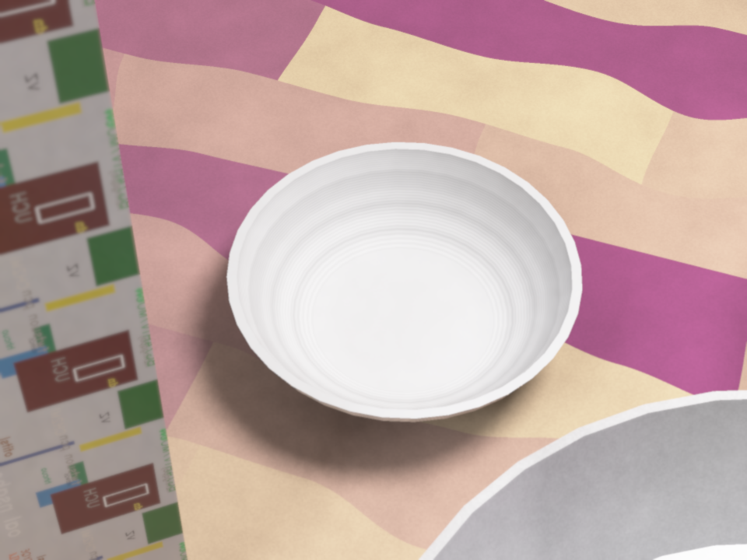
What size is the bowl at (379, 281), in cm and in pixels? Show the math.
Actual span ≈ 11.1 cm
Edges: (227, 281), (581, 281)
Span in the image = 581 − 227 = 354 px
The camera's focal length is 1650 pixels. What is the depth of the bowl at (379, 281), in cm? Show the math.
Distance from the camera = focal length × actual span / span in the image = 1650 × 11.1 / 354 = 51.7 cm
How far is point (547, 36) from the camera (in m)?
0.627
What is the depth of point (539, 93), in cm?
60.8
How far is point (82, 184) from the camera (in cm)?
32.7
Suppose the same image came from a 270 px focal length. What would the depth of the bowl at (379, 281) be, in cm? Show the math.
Distance from the camera = focal length × actual span / span in the image = 270 × 11.1 / 354 = 8.5 cm
